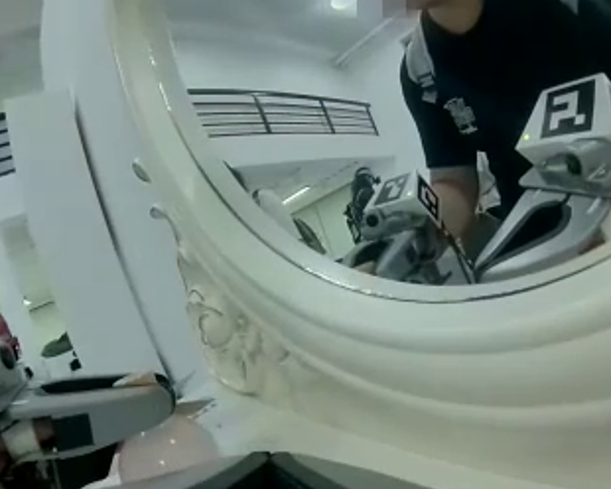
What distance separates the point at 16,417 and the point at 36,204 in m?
0.967

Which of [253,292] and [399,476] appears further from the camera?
[253,292]

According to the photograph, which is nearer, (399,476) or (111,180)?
(399,476)

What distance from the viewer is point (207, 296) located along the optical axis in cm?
30.7

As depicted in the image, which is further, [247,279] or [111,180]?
[111,180]

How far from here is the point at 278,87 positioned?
3.916 metres

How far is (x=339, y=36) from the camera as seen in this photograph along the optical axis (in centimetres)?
432.9

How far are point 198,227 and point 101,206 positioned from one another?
855mm

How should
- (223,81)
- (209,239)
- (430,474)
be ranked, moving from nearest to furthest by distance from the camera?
(430,474) → (209,239) → (223,81)

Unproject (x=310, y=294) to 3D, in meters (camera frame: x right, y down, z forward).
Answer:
(0.003, 0.032, 0.192)

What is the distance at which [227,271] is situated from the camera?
236mm

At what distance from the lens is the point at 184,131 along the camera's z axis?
0.304 meters

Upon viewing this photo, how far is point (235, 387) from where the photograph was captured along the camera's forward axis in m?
0.317

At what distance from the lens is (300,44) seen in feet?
14.182

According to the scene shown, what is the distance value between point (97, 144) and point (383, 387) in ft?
3.379

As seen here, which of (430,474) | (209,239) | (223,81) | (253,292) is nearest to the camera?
(430,474)

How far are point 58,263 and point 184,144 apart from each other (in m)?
0.793

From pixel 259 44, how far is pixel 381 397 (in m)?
4.802

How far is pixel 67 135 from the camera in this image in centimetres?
86.3

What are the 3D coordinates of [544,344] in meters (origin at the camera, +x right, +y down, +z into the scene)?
(0.088, 0.032, 0.090)

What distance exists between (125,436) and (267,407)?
162 millimetres

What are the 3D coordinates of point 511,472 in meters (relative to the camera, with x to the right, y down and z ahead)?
(0.107, 0.106, 0.106)

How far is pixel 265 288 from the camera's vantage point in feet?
0.677
